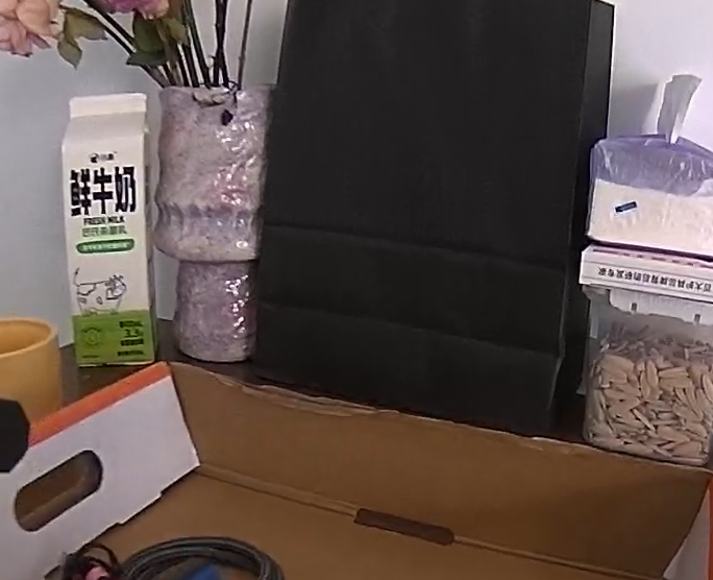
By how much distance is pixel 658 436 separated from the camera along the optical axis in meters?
0.504

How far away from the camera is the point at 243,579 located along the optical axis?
367 mm

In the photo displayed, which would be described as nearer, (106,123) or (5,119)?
(106,123)

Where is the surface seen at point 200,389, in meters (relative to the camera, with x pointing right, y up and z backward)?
(-0.095, -0.058, -0.462)

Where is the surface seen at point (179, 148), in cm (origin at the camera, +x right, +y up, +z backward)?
(-15.0, 12.0, -63.6)

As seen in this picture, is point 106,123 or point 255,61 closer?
point 106,123

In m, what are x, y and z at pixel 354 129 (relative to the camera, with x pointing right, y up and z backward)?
(-0.003, 0.122, -0.584)

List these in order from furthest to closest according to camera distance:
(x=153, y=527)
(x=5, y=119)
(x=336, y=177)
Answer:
1. (x=5, y=119)
2. (x=336, y=177)
3. (x=153, y=527)

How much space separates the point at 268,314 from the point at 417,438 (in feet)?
0.893

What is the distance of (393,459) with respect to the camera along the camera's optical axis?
41.3 centimetres

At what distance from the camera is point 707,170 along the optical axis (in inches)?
17.70

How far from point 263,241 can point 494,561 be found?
0.345m

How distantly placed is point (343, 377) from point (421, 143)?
0.195 metres

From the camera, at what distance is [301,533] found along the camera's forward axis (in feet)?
1.357

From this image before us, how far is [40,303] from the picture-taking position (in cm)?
94.3

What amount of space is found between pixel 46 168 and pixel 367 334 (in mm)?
521

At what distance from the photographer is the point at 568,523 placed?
14.78 inches

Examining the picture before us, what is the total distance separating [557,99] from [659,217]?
105 mm

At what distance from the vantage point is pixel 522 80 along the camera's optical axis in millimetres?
510

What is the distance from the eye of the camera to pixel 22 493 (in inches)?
14.09

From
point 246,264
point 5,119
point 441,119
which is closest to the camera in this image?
point 441,119

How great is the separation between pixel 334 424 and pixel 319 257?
0.214m
